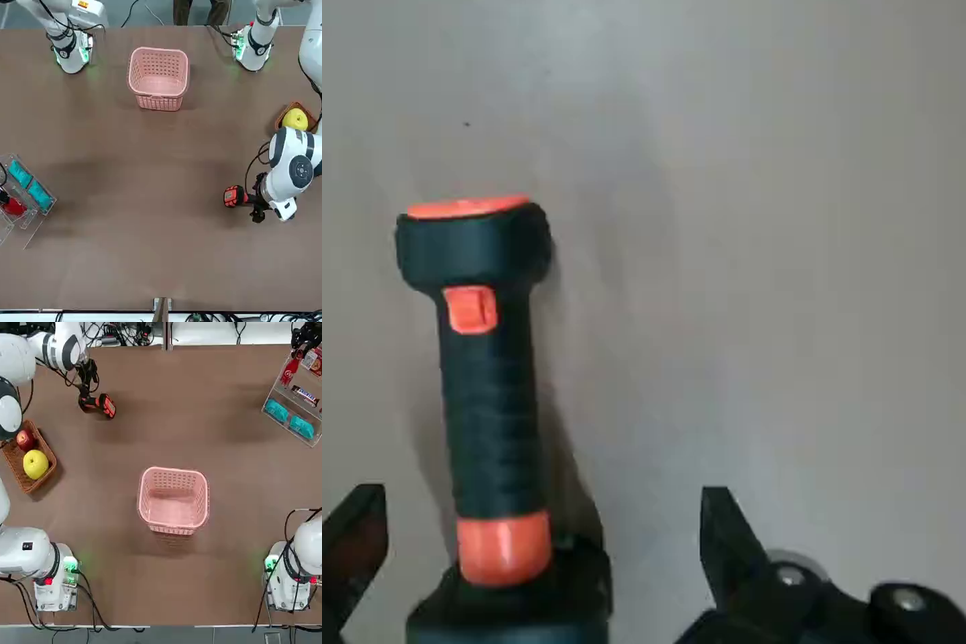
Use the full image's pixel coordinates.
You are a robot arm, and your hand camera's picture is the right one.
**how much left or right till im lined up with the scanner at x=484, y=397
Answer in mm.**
About 22 millimetres to the left, I think.

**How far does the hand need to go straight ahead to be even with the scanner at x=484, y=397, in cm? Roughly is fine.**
That'd be 2 centimetres.

